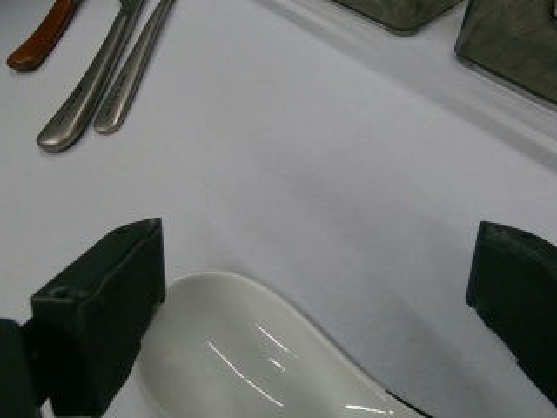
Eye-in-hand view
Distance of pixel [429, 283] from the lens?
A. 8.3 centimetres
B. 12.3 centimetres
B. 12.3 centimetres
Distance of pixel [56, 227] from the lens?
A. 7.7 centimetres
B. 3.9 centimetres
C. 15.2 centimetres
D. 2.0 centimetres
C. 15.2 centimetres
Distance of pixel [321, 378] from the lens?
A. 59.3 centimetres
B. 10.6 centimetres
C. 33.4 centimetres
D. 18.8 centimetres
B. 10.6 centimetres
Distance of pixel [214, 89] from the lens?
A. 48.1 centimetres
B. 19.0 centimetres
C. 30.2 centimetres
B. 19.0 centimetres
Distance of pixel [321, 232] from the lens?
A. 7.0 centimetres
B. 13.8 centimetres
B. 13.8 centimetres
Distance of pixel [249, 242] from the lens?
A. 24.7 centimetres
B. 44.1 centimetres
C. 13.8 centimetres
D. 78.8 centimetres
C. 13.8 centimetres
